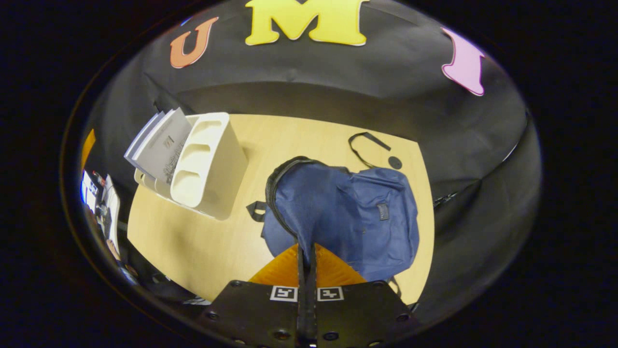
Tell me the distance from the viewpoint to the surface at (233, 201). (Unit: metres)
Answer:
0.380 metres
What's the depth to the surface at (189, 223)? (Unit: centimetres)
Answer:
34.1 centimetres
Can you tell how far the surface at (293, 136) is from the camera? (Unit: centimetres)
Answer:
50.8 centimetres
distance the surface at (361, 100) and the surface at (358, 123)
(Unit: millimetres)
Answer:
123 millimetres
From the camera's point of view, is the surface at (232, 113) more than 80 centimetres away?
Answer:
no
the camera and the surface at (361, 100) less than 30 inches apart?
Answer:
yes
